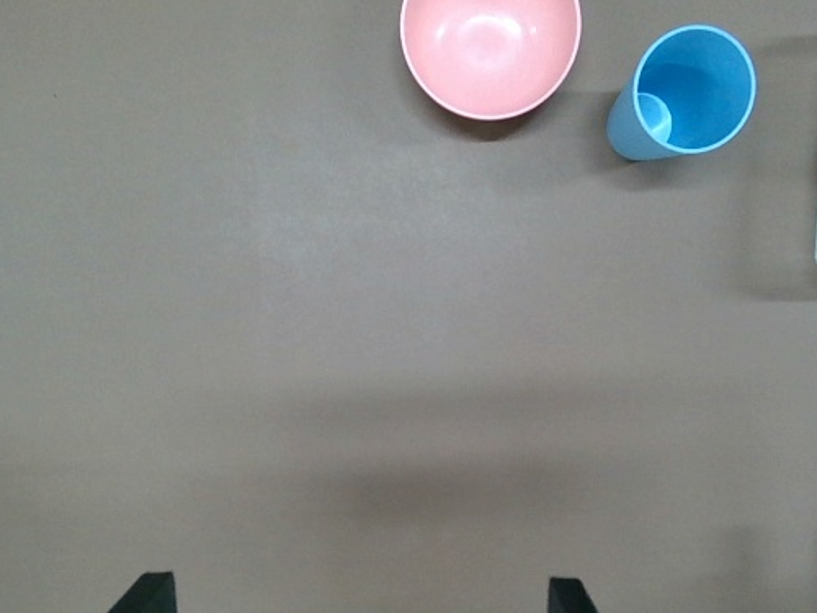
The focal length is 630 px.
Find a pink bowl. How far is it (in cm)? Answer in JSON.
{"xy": [491, 31], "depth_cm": 50.6}
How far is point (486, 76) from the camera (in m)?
0.51
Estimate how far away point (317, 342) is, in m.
0.55
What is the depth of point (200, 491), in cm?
57.1
